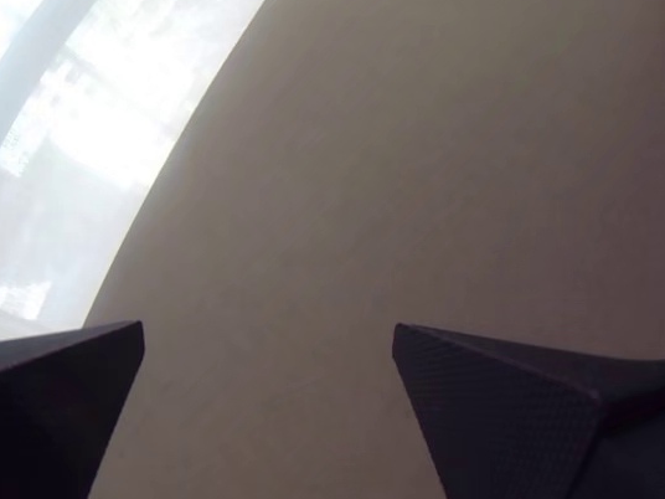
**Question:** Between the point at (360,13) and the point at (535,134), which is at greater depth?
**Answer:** Looks like the point at (360,13).

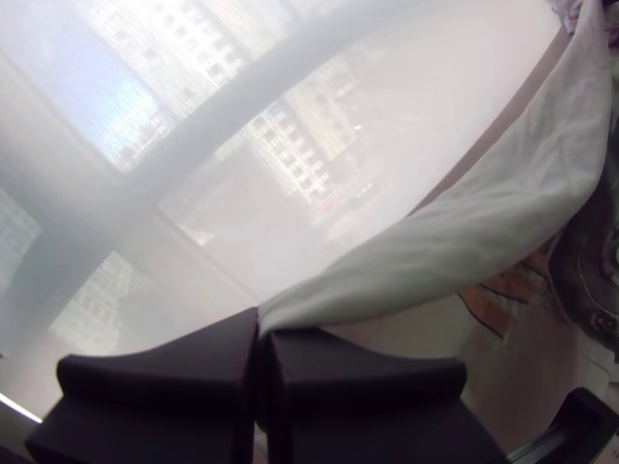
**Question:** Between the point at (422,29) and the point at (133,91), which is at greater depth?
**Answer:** Looks like the point at (422,29).

